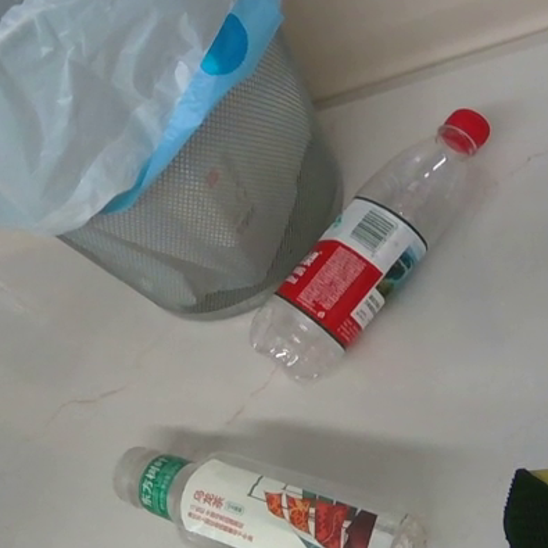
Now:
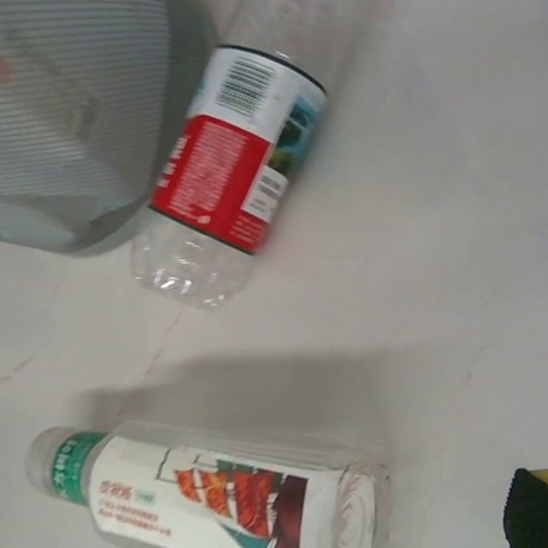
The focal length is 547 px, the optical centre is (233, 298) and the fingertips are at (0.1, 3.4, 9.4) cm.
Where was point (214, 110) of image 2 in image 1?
[347, 240]
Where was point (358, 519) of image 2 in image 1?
out of view
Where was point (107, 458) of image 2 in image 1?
[203, 474]
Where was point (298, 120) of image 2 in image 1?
[405, 262]
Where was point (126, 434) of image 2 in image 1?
[222, 459]
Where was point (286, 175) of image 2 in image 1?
[385, 298]
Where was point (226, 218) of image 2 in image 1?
[337, 318]
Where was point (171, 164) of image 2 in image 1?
[301, 268]
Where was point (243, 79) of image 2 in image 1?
[373, 225]
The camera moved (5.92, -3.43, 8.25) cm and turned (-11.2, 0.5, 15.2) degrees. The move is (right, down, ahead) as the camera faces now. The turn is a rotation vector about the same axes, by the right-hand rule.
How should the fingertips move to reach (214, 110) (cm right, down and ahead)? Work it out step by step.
Match in image 1: (347, 240)
Lens distortion: small
Without the rotation = (347, 240) rotated by (11.2, -0.5, -15.2) degrees = (313, 100)
Shift in x = 313 - 214 = 99 px
Pixels from centre = 313 - 233 = 80 px
Depth = (focal length * move right - pixels from centre * move ahead) / shift = (547 * 5.92 - 80 * 8.25) / 99 = (3238.24 - 660) / 99 = 2578.24 / 99 = 26.0 cm
Right of the camera = (x - centre x) * depth / focal length = (214 - 233) * 26.0 / 547 = -0.9 cm
Down from the camera = (y - centre y) * depth / focal length = (110 - 298) * 26.0 / 547 = -8.9 cm
Offset = (right, down, depth) - fingertips = (-0.9, -8.9, 26.0) - (0.1, 3.4, 9.4) = (-1.0, -12.3, 16.6) cm
Between the fingers? no
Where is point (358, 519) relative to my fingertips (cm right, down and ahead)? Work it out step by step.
Match in image 1: out of view, so can't triangulate
Estimated depth: about 21.0 cm
Right of the camera: about 4.9 cm
Down from the camera: about 8.6 cm
Offset = (right, down, depth) - fingertips = (4.9, 8.6, 21.0) - (0.1, 3.4, 9.4) = (4.8, 5.2, 11.6) cm
Between the fingers? no
